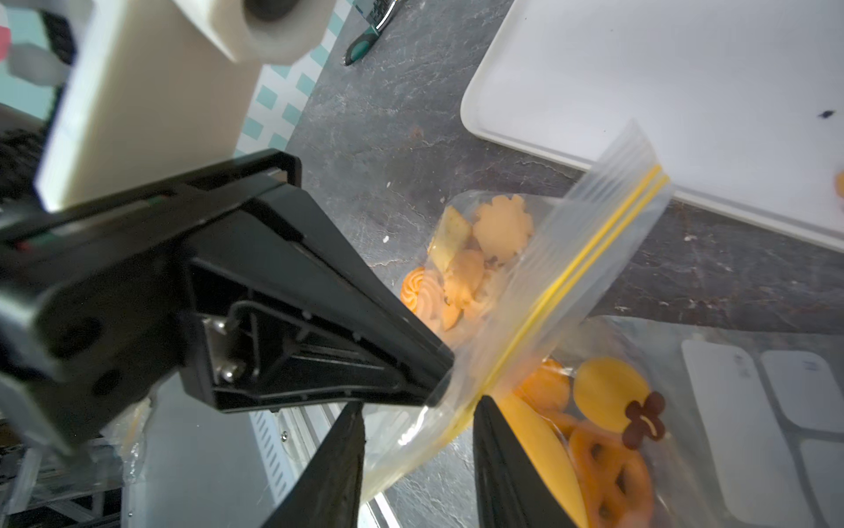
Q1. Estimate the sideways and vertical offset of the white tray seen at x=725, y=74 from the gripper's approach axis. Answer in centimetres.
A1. 17.1 right, 9.9 up

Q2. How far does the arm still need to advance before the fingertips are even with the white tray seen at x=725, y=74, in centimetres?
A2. 12.7

